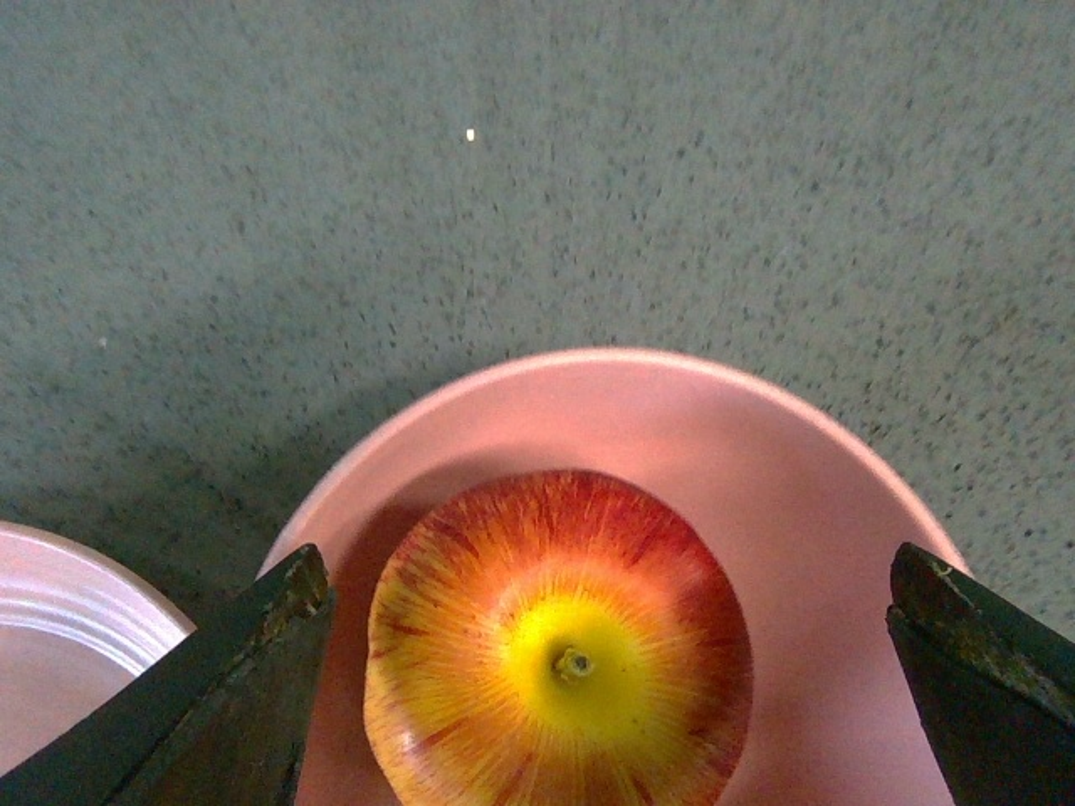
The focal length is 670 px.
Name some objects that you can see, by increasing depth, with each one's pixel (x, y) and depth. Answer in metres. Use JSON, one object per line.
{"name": "red yellow apple", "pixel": [553, 637], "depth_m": 0.109}
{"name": "light pink plate", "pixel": [76, 625], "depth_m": 0.155}

